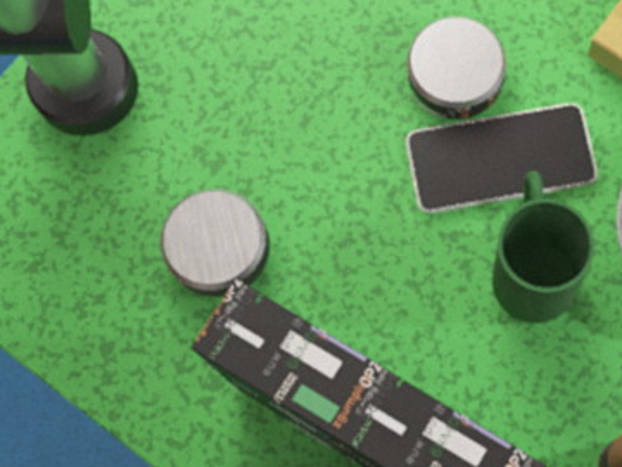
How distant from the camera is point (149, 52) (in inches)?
41.40

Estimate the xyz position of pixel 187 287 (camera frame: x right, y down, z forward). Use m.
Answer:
(-0.100, 0.044, 0.978)

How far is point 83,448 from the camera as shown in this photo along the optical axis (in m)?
1.661

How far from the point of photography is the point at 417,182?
98.4cm

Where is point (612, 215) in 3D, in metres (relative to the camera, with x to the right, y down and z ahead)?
(0.254, -0.015, 0.966)

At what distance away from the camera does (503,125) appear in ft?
3.248

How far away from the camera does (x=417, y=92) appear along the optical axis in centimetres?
98.8

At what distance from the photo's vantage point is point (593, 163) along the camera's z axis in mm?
972

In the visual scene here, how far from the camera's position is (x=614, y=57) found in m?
0.975

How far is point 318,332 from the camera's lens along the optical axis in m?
0.774

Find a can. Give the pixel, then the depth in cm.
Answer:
[456, 68], 98.0 cm
